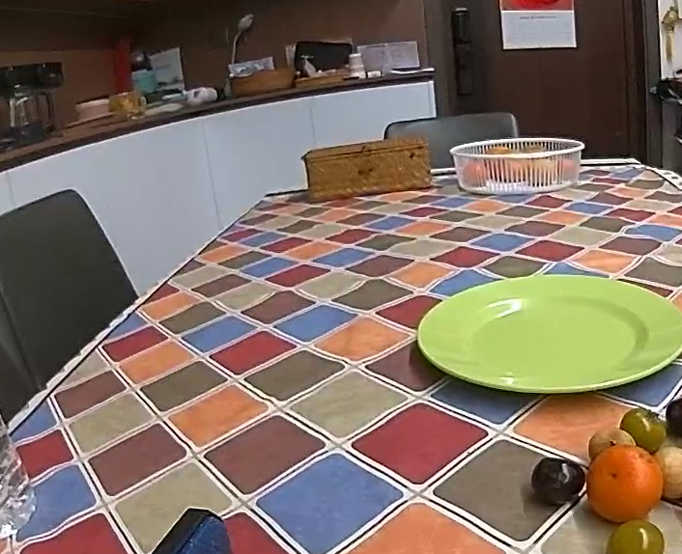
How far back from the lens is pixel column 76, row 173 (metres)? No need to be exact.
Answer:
About 1.40 m.
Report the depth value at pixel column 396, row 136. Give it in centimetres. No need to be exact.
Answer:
I'd estimate 154 cm.
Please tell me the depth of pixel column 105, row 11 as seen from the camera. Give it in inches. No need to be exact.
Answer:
That's 82 in.
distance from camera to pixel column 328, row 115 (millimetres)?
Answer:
2175 mm, roughly.
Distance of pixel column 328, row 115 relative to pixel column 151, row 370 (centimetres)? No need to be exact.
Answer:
approx 177 cm
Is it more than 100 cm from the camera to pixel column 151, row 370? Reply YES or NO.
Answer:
NO
